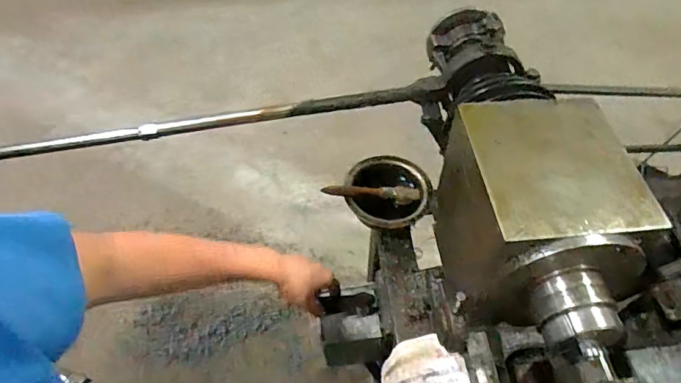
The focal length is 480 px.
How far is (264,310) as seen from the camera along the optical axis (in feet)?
4.747

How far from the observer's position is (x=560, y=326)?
0.399 m

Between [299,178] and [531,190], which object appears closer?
[531,190]

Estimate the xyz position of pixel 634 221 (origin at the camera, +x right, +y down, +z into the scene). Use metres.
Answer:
(0.254, 0.026, 0.395)

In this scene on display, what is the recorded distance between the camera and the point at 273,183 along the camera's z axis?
5.714ft

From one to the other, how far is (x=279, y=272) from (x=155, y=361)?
92.9cm

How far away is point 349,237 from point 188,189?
1.875ft

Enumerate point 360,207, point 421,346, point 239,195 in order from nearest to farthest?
point 421,346 → point 360,207 → point 239,195

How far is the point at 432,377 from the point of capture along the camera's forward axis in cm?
59.5

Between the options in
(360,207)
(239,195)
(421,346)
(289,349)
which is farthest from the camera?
(239,195)

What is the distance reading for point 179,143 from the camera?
1.778 meters

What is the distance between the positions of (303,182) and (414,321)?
1.125 metres

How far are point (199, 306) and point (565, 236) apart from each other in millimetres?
1267

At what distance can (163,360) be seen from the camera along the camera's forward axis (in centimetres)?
134.3

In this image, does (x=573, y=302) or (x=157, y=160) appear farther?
(x=157, y=160)

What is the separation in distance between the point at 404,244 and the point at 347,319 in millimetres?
143

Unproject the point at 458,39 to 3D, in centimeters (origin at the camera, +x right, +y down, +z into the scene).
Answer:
(16.5, -21.1, 65.7)

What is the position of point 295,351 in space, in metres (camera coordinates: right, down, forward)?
(-0.120, 0.444, 1.360)

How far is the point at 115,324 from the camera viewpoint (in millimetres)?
1423

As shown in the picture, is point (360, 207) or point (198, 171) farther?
point (198, 171)

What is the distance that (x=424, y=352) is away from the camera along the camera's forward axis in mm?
615

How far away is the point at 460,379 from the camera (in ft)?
1.888

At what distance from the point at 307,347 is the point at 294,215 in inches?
19.25
